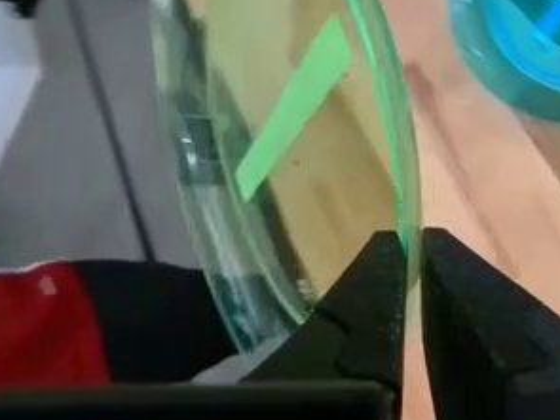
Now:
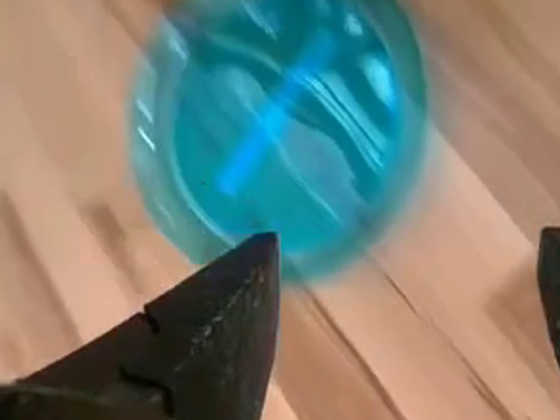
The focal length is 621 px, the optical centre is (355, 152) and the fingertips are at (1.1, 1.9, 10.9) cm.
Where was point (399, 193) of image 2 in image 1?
out of view
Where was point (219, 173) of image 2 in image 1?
[535, 21]
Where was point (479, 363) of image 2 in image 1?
out of view
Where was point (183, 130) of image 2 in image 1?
out of view
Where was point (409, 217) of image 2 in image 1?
out of view
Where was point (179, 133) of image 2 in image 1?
out of view
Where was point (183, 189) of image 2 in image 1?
[498, 39]
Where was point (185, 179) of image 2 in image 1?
[499, 29]
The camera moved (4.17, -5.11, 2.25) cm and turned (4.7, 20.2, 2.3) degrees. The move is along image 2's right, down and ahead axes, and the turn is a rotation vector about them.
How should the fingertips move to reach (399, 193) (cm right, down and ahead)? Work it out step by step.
Match in image 1: out of view, so can't triangulate
Depth: about 27.1 cm
Right of the camera = (x - centre x) * depth / focal length = (399 - 355) * 27.1 / 621 = 1.9 cm
Down from the camera = (y - centre y) * depth / focal length = (193 - 152) * 27.1 / 621 = 1.8 cm
From the fingertips = (right, down, depth) - fingertips = (1.9, 1.8, 27.1) - (1.1, 1.9, 10.9) = (0.8, -0.1, 16.2) cm
Between the fingers? no
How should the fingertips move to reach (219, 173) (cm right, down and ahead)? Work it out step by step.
Match in image 1: (535, 21)
Lens distortion: small
Without the rotation = (535, 21) rotated by (-4.7, -20.2, -2.3) degrees = (306, 75)
Disparity in y = 75 - 173 = -98 px
Pixels from centre = 75 - 152 = -77 px
Depth = (focal length * move down - pixels from centre * move ahead) / disparity = (621 * (-5.11) - (-77) * 2.25) / (-98) = (-3173.31 - (-173.25)) / (-98) = -3000.06 / (-98) = 30.6 cm
Right of the camera = (x - centre x) * depth / focal length = (219 - 355) * 30.6 / 621 = -6.7 cm
Down from the camera = (y - centre y) * depth / focal length = (173 - 152) * 30.6 / 621 = 1.0 cm
From the fingertips = (right, down, depth) - fingertips = (-6.7, 1.0, 30.6) - (1.1, 1.9, 10.9) = (-7.8, -0.9, 19.7) cm
Between the fingers? no
